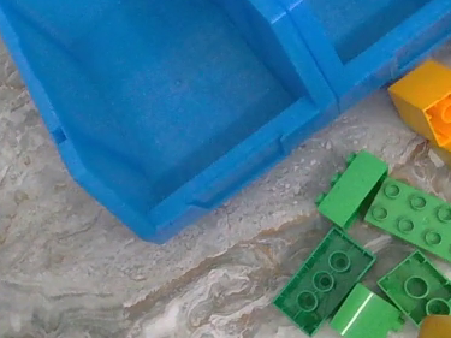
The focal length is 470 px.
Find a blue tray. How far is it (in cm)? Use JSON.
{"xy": [187, 25], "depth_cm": 40.4}
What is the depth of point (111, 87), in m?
0.419
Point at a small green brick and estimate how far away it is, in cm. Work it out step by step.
Pixel: (435, 226)
Edges: (417, 245), (439, 200)
Apparent size = √((439 − 417)² + (245 − 200)²) = 50 px
Actual size ≈ 3.0 cm
Distance = focal length × actual size ÷ apparent size = 470 × 3.0 ÷ 50 = 28.2 cm
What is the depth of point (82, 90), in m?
0.380
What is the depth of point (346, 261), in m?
0.300
